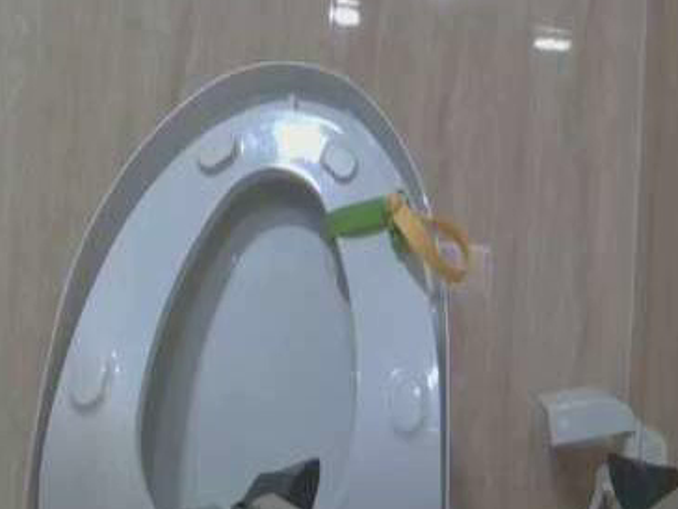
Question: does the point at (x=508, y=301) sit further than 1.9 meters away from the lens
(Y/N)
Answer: N

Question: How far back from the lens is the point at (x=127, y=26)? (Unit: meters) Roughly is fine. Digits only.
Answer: 0.99

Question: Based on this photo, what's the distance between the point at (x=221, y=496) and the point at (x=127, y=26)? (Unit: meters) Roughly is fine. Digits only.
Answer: 0.61

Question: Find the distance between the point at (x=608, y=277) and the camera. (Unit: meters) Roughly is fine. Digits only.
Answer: 0.84

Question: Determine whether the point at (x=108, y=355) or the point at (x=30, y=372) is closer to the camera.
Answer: point at (x=108, y=355)

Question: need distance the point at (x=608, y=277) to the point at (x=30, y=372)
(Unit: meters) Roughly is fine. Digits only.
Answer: 0.85

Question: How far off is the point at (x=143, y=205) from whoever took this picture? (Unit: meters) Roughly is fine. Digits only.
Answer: 0.67

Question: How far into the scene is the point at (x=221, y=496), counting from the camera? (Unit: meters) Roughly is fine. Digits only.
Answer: 0.61

